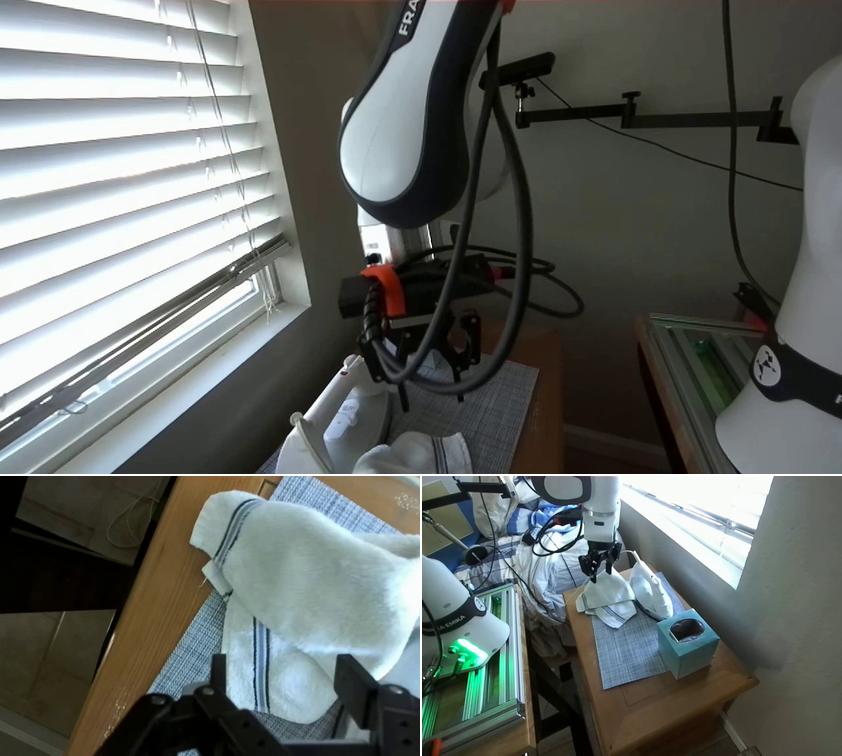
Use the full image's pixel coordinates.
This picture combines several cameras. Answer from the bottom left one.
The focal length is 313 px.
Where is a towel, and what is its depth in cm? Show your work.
Position in the image: (313, 575)
Edge pixels: (275, 716), (325, 515)
Size in pixels = √((325 − 275)² + (716 − 515)²) = 207 px
True size ≈ 20.2 cm
Depth = focal length × true size ÷ size in pixels = 313 × 20.2 ÷ 207 = 30.5 cm
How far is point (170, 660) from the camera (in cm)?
34.1
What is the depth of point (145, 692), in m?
0.348
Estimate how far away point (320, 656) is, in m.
0.298
